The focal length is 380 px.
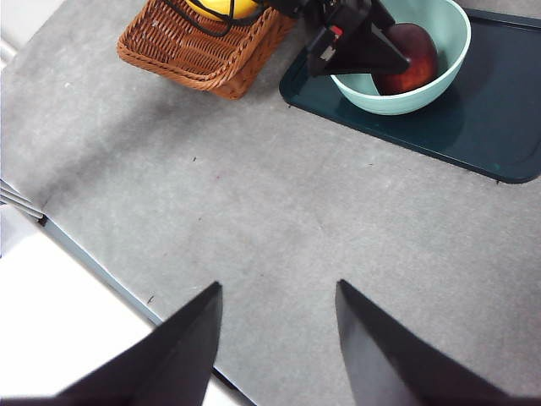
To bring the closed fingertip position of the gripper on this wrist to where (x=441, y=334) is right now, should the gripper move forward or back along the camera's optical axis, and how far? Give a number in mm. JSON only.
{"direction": "forward", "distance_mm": 157}

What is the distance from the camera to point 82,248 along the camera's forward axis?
17.04 inches

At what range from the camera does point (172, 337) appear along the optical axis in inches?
3.42

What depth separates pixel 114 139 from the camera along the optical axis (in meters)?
0.492

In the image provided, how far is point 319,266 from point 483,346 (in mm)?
134

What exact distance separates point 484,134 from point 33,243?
0.501 m

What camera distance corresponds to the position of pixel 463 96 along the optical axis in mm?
348

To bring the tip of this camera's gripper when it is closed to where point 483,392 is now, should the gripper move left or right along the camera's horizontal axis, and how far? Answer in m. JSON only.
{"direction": "right", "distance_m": 0.035}

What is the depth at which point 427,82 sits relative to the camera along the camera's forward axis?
329 millimetres

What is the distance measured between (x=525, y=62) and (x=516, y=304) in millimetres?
216

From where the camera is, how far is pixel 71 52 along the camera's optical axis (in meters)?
0.617

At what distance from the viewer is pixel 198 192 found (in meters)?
0.411

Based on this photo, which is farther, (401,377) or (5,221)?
(5,221)

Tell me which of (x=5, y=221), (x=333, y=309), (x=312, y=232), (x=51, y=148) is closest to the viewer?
(x=333, y=309)

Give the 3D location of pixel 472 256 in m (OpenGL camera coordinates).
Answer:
(0.150, -0.042, -0.294)

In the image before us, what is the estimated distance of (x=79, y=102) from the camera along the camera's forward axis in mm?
552

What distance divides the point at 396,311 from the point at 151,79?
426 millimetres

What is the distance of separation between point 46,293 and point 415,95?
0.423m

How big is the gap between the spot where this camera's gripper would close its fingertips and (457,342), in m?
0.211

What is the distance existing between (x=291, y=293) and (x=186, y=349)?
249 millimetres

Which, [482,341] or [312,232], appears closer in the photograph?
[482,341]

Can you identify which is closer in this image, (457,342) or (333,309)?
(457,342)

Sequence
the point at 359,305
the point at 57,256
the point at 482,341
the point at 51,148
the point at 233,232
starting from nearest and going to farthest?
the point at 359,305 → the point at 482,341 → the point at 233,232 → the point at 57,256 → the point at 51,148

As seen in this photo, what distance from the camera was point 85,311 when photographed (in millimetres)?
394

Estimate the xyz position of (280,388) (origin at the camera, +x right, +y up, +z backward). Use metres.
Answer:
(0.002, -0.147, -0.302)

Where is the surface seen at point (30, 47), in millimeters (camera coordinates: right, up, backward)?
(-436, 272, -672)

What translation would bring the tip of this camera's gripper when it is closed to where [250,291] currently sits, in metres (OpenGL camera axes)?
(-0.025, -0.051, -0.220)
